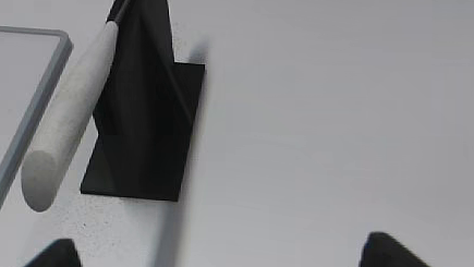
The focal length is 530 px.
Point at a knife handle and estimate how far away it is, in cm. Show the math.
Position in the image: (73, 107)
Edges: (48, 104), (89, 122)
Apparent size = √((89 - 48)² + (122 - 104)²) = 45 px
Actual size ≈ 2.3 cm
Depth = focal length × actual size / apparent size = 530 × 2.3 / 45 = 27.1 cm
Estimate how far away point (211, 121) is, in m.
0.46
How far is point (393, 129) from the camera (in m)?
0.46
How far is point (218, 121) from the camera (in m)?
0.46
